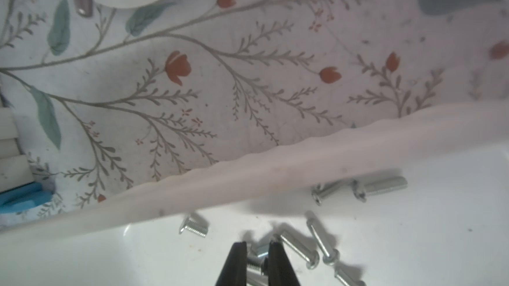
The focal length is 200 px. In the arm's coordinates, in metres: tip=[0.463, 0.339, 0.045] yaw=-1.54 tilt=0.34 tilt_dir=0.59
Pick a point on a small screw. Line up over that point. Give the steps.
Small screw: pixel (190, 225)
Spot straight below the gripper: (264, 229)
Offset right in the picture ≈ -0.044 m
Offset up in the picture ≈ 0.000 m
Picture right, in the arm's axes = (cos(yaw), sin(yaw)) = (cos(-1.54), sin(-1.54)) = (0.031, -1.000)
Picture up, in the arm's axes = (-sin(yaw), cos(yaw)) = (1.000, 0.031)
Move = offset right × picture right + offset up × picture up = -0.044 × (0.031, -1.000) + 0.000 × (1.000, 0.031) = (-0.001, 0.044) m
Goal = tip + move = (0.463, 0.339) + (-0.001, 0.044) = (0.462, 0.383) m
Length of the move = √((-0.001)² + 0.044²) = 0.044 m
Lined up already (within 0.02 m)? 0.044 ≥ 0.02, so no
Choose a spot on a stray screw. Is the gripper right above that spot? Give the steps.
Stray screw: pixel (310, 256)
Spot straight below the gripper: (264, 229)
Offset right in the picture ≈ 0.028 m
Offset up in the picture ≈ -0.013 m
Picture right, in the arm's axes = (cos(yaw), sin(yaw)) = (cos(-1.54), sin(-1.54)) = (0.031, -1.000)
Picture up, in the arm's axes = (-sin(yaw), cos(yaw)) = (1.000, 0.031)
Move = offset right × picture right + offset up × picture up = 0.028 × (0.031, -1.000) + (-0.013) × (1.000, 0.031) = (-0.012, -0.028) m
Goal = tip + move = (0.463, 0.339) + (-0.012, -0.028) = (0.451, 0.311) m
Length of the move = √((-0.012)² + (-0.028)²) = 0.030 m
Lined up (within 0.02 m)? 0.030 ≥ 0.02, so no
